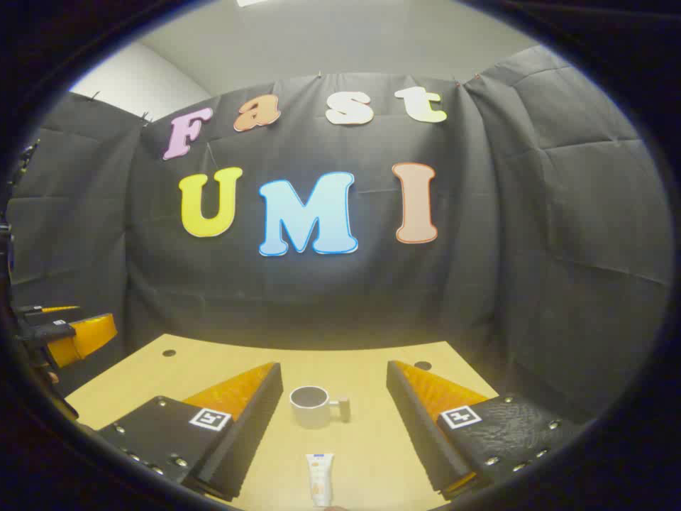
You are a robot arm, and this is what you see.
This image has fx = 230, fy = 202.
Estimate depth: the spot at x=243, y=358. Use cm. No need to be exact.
59 cm

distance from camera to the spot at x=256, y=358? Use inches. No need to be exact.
24 in

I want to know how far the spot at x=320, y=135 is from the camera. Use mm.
719 mm

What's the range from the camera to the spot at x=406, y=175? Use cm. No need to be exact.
69 cm

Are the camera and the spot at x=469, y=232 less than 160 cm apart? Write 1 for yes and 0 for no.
1

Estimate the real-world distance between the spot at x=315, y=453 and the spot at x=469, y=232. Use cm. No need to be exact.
79 cm

